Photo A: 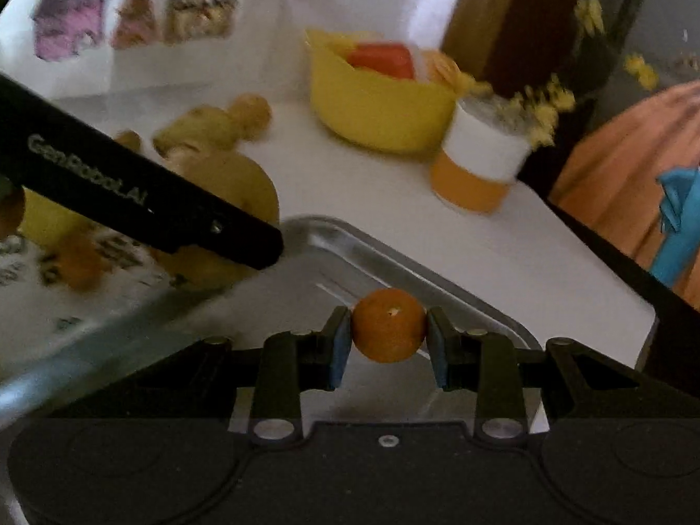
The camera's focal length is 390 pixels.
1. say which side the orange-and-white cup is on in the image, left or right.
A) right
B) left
A
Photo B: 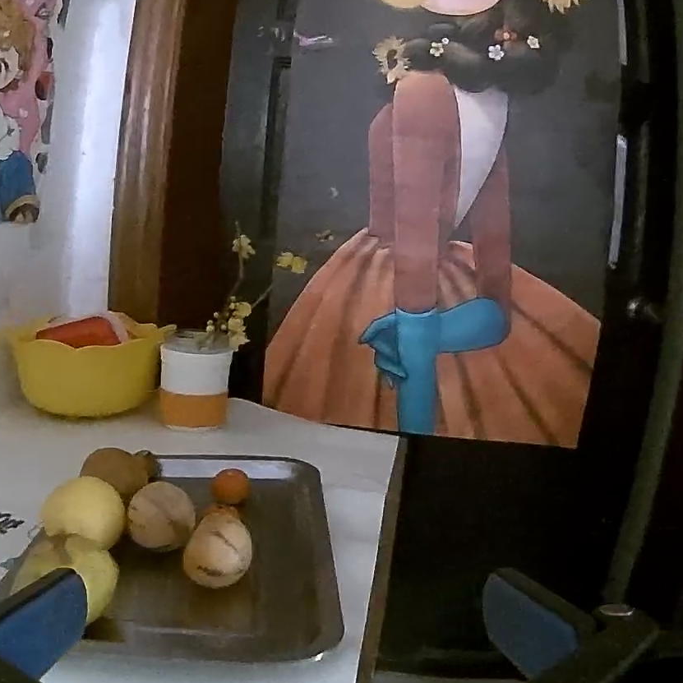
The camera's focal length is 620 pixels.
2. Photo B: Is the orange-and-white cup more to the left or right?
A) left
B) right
A
